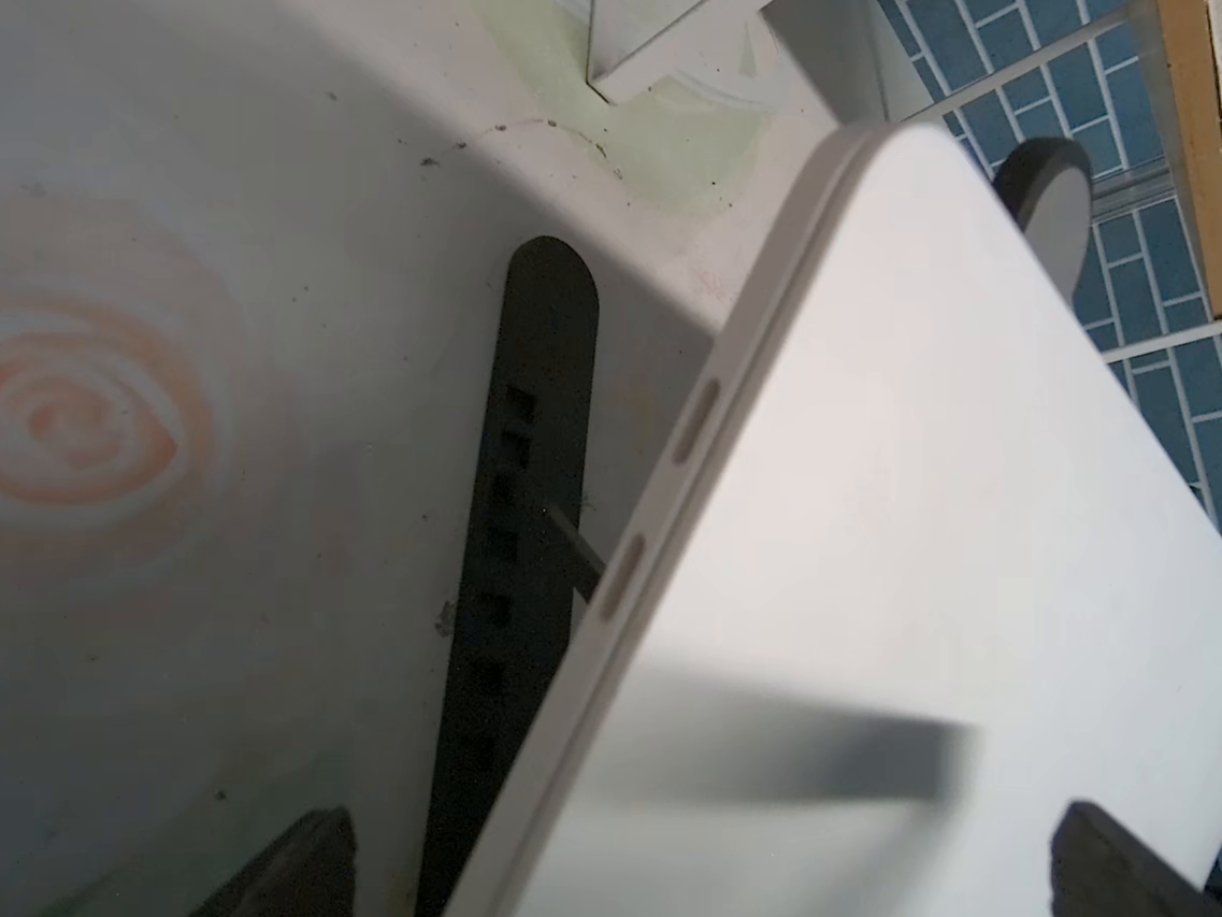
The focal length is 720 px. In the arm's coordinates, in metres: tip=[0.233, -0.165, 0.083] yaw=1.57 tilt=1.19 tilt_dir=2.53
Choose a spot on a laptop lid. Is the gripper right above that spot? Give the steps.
Laptop lid: pixel (918, 555)
Where the gripper would land: (399, 779)
Gap right in the picture ~ -0.002 m
Gap up in the picture ~ 0.025 m
Picture right, in the arm's axes = (cos(yaw), sin(yaw)) = (cos(1.57), sin(1.57)) = (0.001, 1.000)
Picture up, in the arm's axes = (-sin(yaw), cos(yaw)) = (-1.000, 0.001)
Move = gap right * picture right + gap up * picture up = -0.002 * (0.001, 1.000) + 0.025 * (-1.000, 0.001) = (-0.025, -0.002) m
Goal = tip + move = (0.233, -0.165) + (-0.025, -0.002) = (0.208, -0.167) m
Distance to move = sqrt((-0.025)**2 + (-0.002)**2) = 0.025 m
Lined up (within 0.02 m)? 0.025 >= 0.02, so no
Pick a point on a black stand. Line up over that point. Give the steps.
Black stand: pixel (522, 442)
Where the gripper would land: (399, 779)
Gap right in the picture ~ 0.016 m
Gap up in the picture ~ 0.063 m
Picture right, in the arm's axes = (cos(yaw), sin(yaw)) = (cos(1.57), sin(1.57)) = (0.001, 1.000)
Picture up, in the arm's axes = (-sin(yaw), cos(yaw)) = (-1.000, 0.001)
Move = gap right * picture right + gap up * picture up = 0.016 * (0.001, 1.000) + 0.063 * (-1.000, 0.001) = (-0.063, 0.016) m
Goal = tip + move = (0.233, -0.165) + (-0.063, 0.016) = (0.170, -0.149) m
Distance to move = sqrt((-0.063)**2 + 0.016**2) = 0.065 m
Already lined up (within 0.02 m)? 0.065 >= 0.02, so no
